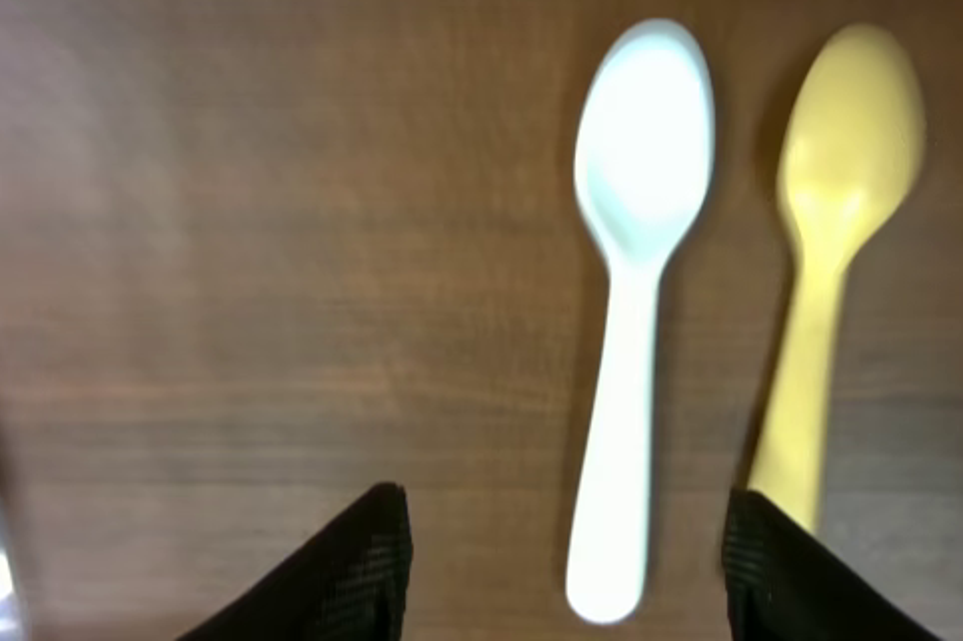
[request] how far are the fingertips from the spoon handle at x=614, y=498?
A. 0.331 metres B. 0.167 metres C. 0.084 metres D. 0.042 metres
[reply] C
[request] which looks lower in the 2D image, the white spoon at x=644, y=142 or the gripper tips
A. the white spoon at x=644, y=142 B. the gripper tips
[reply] B
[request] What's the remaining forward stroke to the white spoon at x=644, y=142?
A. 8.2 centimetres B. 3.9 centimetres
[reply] A
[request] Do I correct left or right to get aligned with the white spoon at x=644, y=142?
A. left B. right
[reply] B
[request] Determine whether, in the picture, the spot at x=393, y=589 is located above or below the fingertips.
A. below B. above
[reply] A
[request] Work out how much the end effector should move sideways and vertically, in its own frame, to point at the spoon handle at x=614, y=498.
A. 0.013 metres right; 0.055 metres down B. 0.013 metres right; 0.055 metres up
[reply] A
